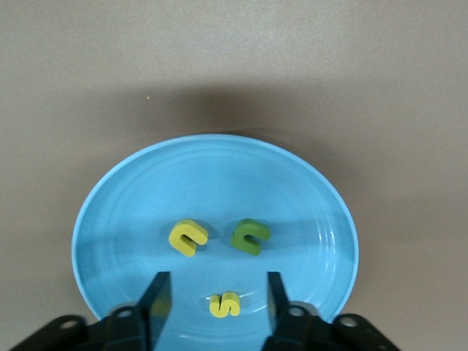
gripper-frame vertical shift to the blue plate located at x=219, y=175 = up: 6 cm
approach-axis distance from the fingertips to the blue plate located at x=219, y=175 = 3 cm
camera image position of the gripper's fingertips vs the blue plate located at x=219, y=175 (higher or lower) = lower
